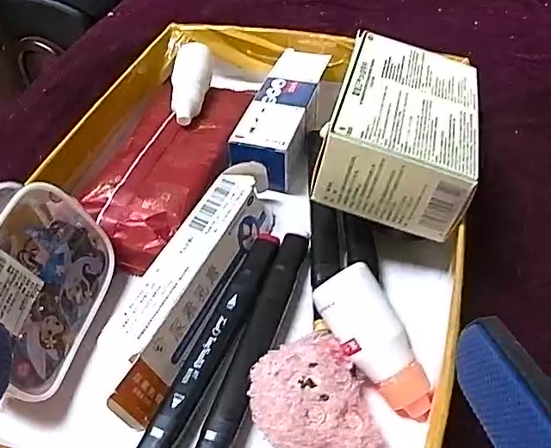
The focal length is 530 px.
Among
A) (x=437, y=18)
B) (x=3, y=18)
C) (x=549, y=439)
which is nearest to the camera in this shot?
(x=549, y=439)

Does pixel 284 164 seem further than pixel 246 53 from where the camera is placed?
No

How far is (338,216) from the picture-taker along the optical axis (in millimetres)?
285

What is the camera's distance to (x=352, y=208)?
0.246 meters

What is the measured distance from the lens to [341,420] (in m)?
0.192

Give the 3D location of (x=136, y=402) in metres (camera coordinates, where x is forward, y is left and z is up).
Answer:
(0.210, 0.057, -0.077)

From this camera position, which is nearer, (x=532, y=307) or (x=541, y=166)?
(x=532, y=307)

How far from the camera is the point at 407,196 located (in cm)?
23.0

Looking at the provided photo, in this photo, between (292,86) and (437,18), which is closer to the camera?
(292,86)

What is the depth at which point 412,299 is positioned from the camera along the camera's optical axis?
0.255 meters

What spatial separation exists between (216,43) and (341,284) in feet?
0.765

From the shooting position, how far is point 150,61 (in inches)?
14.00

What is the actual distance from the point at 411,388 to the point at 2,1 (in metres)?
1.430

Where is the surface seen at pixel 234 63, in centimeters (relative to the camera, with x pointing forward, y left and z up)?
(37.8, 3.0, 11.8)

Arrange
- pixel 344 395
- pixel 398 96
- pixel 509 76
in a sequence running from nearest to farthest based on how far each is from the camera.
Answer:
pixel 344 395, pixel 398 96, pixel 509 76

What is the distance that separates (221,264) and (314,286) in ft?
0.150

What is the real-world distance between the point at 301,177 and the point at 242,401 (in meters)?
0.147

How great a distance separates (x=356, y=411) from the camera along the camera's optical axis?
19.9cm

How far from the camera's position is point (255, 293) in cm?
24.9

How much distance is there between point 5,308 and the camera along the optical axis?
20.0cm

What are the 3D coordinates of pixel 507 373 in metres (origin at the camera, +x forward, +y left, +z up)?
(0.091, -0.044, -0.029)

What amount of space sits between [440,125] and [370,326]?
99 mm
